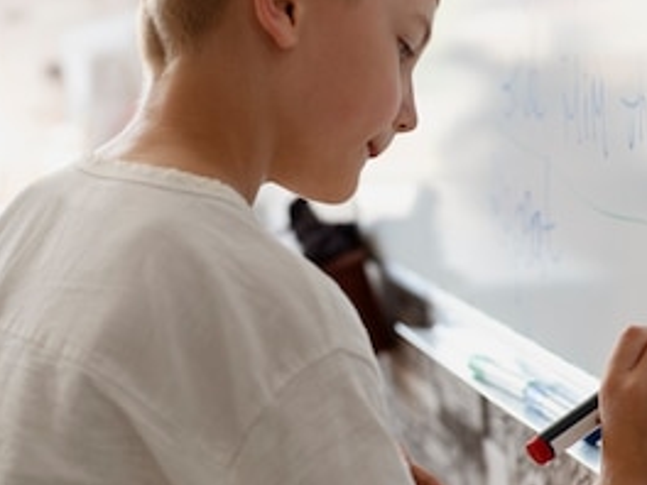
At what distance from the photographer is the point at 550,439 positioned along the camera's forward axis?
987mm

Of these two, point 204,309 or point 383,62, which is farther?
point 383,62

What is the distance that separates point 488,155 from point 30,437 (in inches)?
27.7

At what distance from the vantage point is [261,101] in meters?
0.92

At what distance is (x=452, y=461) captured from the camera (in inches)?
65.4

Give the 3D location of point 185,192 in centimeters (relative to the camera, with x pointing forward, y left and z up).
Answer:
(84, 7, 2)

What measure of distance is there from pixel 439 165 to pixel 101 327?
0.80 meters

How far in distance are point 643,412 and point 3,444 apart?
0.34 metres

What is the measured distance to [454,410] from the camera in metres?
1.63

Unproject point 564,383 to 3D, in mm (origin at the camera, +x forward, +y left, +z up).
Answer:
(1296, -181, -106)

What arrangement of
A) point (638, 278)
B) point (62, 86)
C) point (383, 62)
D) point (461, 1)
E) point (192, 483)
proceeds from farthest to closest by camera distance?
point (62, 86) > point (461, 1) > point (638, 278) > point (383, 62) > point (192, 483)

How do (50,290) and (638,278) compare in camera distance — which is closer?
(50,290)

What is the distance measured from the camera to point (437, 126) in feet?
5.17

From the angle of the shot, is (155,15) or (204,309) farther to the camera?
(155,15)

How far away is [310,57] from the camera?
35.9 inches

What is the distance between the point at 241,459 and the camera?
772 mm

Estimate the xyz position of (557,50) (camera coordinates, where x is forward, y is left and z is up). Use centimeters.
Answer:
(127, -17, 14)

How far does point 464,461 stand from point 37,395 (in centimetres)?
86

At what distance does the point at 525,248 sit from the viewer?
4.47 feet

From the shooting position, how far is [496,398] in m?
1.38

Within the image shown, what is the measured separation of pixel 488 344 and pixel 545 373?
135mm

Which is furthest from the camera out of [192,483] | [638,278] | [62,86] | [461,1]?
[62,86]

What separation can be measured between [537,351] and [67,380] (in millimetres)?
619
